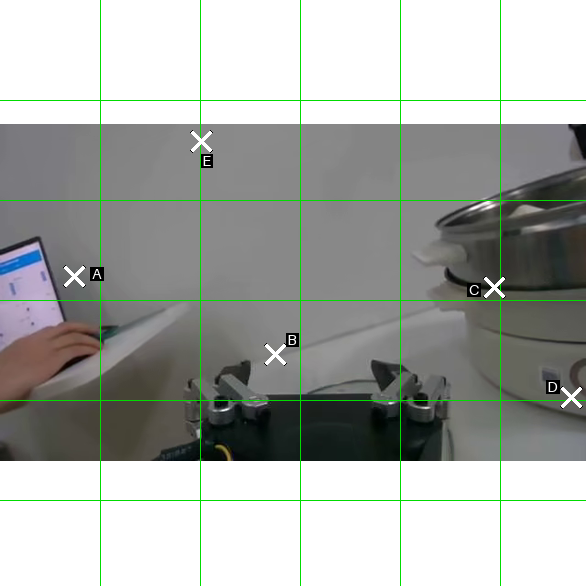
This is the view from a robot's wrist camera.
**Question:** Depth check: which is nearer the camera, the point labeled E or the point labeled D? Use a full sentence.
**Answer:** Between the point labeled E and the point labeled D, the one more in the foreground is the point labeled D.

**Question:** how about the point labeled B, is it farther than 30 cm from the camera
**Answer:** yes

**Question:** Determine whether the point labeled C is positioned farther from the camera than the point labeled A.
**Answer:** no

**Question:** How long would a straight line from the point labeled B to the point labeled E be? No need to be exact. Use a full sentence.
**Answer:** The point labeled B and the point labeled E are 52 cm apart.

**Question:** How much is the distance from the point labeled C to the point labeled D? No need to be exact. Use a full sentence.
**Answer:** The point labeled D lies at a distance from the point labeled C of about 13 cm.

